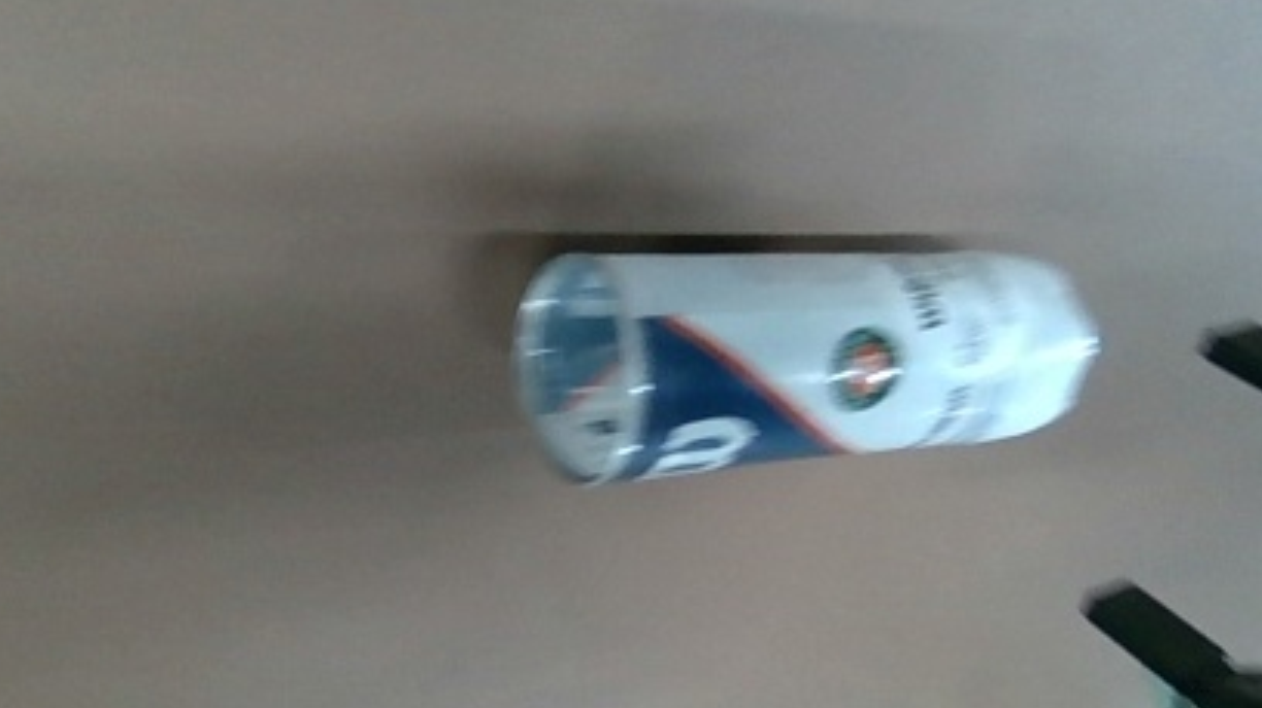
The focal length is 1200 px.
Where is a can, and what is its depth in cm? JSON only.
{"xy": [663, 366], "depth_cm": 37.0}
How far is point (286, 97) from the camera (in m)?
0.345
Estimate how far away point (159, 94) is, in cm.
33.0
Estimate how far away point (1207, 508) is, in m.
0.699
